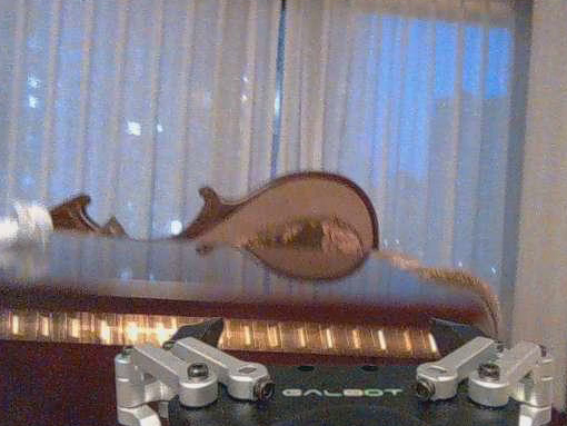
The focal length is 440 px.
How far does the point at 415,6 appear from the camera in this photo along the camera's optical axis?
2783 mm

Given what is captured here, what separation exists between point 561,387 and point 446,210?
1225 mm

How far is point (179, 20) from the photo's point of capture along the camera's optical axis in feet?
8.809

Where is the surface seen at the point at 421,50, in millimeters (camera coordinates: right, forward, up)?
(892, 2777, 1043)

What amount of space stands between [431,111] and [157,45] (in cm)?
174.8

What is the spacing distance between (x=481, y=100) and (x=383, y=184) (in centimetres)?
85.4

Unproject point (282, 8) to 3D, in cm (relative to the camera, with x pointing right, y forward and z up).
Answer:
(0.0, 273.7, 127.0)

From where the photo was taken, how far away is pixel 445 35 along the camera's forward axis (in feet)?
9.132

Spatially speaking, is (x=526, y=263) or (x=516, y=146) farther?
(x=516, y=146)

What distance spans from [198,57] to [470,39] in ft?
5.714

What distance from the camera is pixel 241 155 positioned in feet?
8.860

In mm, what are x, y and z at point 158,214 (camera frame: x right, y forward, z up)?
(-761, 2708, -9)

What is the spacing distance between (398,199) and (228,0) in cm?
160.8

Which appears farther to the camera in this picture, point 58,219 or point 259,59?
point 259,59

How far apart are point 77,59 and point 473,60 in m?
2.460

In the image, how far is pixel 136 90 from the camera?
269.0 centimetres

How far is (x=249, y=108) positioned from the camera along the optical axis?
8.865 feet

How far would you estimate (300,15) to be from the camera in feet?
9.005

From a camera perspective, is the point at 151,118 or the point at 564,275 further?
the point at 151,118

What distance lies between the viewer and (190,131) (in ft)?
8.870

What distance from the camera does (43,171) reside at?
2.671 meters
